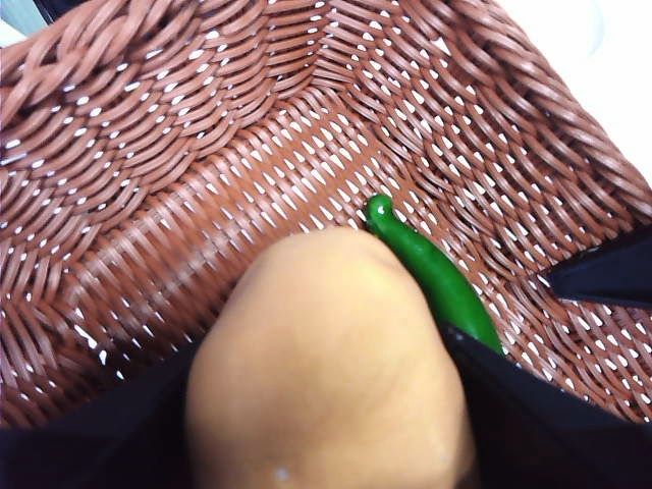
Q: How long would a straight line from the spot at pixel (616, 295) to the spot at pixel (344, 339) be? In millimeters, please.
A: Just about 146 mm.
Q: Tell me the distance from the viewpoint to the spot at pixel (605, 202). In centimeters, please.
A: 18.5 cm, roughly.
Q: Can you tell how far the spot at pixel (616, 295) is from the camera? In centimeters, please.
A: Roughly 18.3 cm.
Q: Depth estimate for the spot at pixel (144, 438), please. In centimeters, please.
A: The depth is 8.5 cm.
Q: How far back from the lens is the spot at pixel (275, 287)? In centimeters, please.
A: 9.5 cm from the camera.
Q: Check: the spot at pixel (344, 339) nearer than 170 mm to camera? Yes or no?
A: yes
